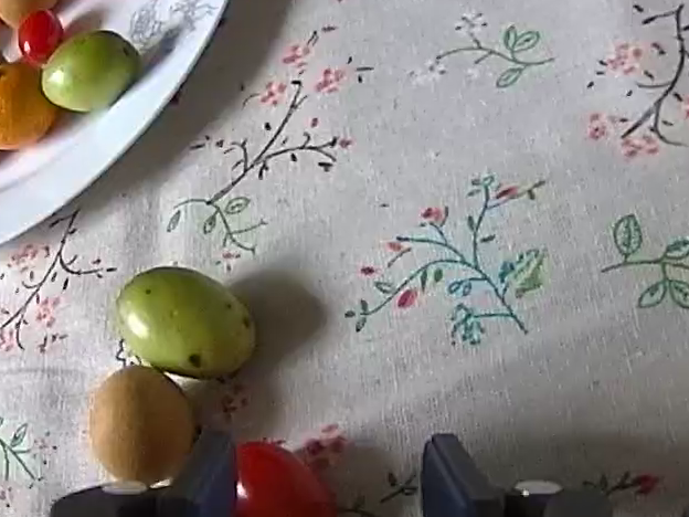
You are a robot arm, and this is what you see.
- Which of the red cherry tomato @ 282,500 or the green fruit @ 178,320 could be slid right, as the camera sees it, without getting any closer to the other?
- the red cherry tomato
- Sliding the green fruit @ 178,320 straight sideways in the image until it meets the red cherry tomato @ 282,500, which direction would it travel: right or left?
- right
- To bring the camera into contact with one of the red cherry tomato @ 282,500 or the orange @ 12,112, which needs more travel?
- the orange
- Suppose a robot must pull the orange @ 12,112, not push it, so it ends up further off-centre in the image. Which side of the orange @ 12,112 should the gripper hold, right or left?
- left
